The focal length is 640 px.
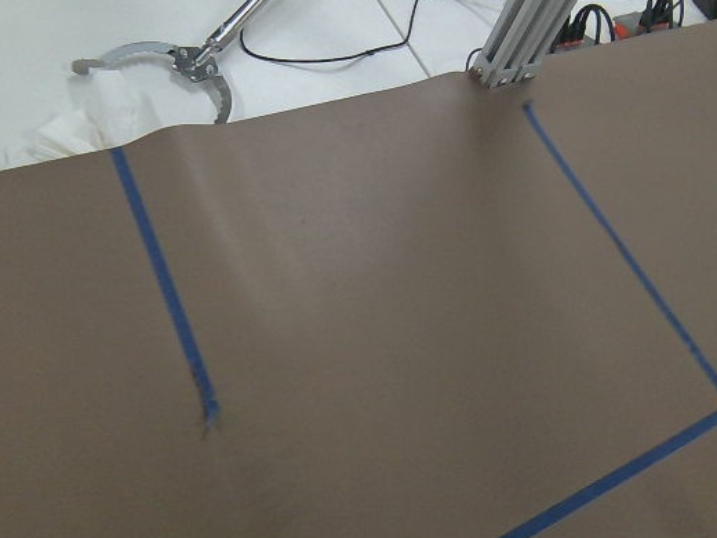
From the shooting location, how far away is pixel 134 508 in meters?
0.40

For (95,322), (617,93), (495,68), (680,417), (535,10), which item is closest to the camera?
(95,322)

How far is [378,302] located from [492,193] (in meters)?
0.17

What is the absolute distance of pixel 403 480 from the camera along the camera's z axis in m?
0.45

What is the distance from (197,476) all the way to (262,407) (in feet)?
0.20

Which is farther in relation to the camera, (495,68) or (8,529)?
(495,68)

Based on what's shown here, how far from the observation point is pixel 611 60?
2.422 ft

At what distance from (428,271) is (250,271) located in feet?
0.48

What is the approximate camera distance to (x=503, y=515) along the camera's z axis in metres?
0.45

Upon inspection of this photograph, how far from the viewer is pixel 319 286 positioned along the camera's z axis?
19.92 inches

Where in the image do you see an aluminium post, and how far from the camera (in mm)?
(535, 8), 589 mm

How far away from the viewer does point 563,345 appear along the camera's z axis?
533 millimetres

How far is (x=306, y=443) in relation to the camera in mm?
445

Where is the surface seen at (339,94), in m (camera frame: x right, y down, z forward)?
(-0.022, -0.208, 0.761)

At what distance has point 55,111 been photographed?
0.65 m

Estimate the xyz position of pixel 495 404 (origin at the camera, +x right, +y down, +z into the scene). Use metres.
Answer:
(0.105, 0.104, 0.492)

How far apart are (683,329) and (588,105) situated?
0.856 ft

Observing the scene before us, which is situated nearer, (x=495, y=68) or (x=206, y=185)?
(x=206, y=185)
